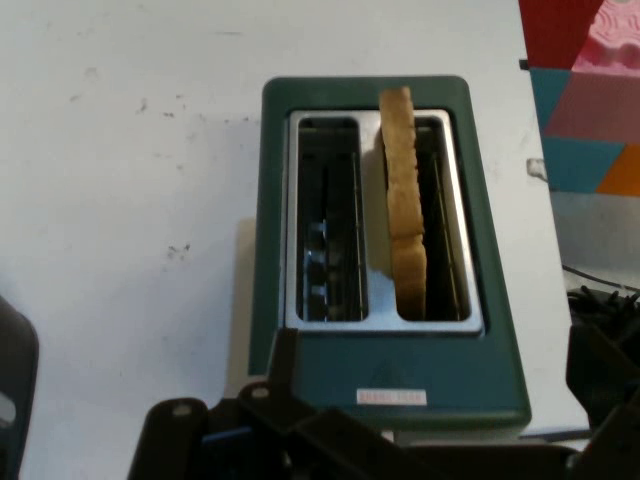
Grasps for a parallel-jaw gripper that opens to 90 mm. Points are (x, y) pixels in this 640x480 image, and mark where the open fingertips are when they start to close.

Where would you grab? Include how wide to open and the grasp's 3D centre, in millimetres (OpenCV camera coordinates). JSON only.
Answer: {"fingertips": [[357, 185], [431, 181]], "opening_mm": 37, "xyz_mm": [37, -28, 300]}

